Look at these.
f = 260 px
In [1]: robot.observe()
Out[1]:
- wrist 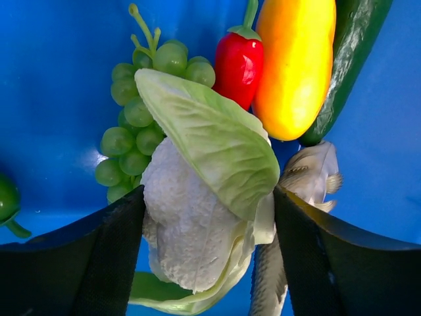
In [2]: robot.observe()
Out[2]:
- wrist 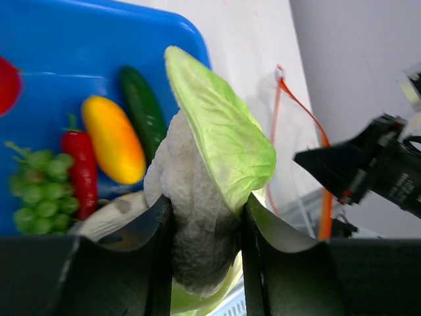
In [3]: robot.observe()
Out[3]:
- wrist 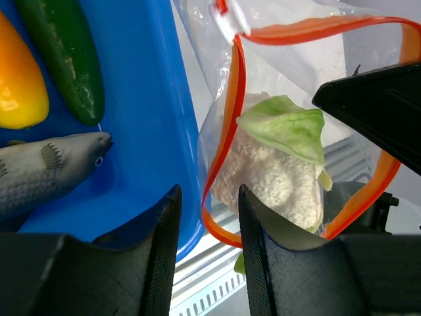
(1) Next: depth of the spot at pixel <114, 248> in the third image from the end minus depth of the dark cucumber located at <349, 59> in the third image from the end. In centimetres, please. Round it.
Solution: Around -11 centimeters, I think.
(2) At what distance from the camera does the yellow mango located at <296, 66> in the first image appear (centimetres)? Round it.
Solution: It's roughly 16 centimeters from the lens.
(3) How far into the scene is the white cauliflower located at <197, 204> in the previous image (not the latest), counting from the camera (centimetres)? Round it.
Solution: Close to 11 centimeters.
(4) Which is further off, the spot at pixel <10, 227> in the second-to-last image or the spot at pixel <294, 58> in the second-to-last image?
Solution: The spot at pixel <294, 58> in the second-to-last image is more distant.
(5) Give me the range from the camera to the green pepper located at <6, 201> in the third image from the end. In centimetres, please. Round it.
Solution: 16 centimeters.
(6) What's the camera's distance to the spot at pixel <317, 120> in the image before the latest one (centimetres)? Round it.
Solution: That's 80 centimeters.
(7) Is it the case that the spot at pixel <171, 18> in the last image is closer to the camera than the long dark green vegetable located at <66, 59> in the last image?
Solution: Yes.
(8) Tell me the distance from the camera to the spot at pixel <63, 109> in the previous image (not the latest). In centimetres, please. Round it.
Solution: Estimated at 32 centimeters.
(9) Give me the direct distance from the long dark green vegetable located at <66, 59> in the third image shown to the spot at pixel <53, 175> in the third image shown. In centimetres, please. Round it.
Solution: It comes to 10 centimeters.
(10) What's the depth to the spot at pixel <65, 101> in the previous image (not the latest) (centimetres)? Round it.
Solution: About 33 centimeters.
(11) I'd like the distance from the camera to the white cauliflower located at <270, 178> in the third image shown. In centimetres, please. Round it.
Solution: About 16 centimeters from the camera.
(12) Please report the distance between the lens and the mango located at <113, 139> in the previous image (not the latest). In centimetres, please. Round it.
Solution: I'd estimate 31 centimeters.
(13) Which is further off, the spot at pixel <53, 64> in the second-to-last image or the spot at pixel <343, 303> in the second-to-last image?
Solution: The spot at pixel <53, 64> in the second-to-last image is further.
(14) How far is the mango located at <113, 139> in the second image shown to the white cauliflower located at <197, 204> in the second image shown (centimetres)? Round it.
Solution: 23 centimeters or so.
